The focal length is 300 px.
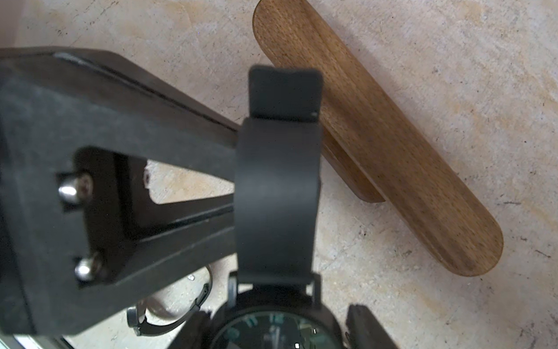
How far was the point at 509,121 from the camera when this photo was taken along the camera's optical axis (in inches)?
12.69

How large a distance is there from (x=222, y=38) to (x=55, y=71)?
275 millimetres

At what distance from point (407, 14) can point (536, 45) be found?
15.2cm

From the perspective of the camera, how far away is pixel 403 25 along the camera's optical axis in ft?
1.078

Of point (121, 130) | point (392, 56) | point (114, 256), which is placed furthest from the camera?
point (392, 56)

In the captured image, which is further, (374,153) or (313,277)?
(374,153)

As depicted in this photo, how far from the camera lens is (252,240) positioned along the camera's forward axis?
77 millimetres

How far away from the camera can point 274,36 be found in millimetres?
230

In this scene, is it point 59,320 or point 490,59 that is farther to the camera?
point 490,59

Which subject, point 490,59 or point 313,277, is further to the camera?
point 490,59

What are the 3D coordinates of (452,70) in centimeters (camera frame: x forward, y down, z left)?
(32.5, -10.7, -19.1)

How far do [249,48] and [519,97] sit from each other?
0.983 ft

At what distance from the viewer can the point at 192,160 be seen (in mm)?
74

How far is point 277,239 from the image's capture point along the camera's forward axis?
0.252 feet

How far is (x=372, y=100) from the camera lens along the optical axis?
0.223m

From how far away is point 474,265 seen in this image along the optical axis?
0.720 feet

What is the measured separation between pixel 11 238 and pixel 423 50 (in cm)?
36.8

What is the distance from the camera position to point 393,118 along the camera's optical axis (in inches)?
8.74

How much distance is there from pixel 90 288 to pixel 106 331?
245mm

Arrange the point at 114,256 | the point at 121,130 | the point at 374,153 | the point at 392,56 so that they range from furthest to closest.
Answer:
the point at 392,56, the point at 374,153, the point at 114,256, the point at 121,130

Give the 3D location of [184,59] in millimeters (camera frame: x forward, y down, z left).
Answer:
(308, -113, 99)

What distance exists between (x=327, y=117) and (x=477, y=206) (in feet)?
0.407

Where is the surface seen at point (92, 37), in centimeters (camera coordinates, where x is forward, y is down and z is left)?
(30.5, -13.4, 19.5)
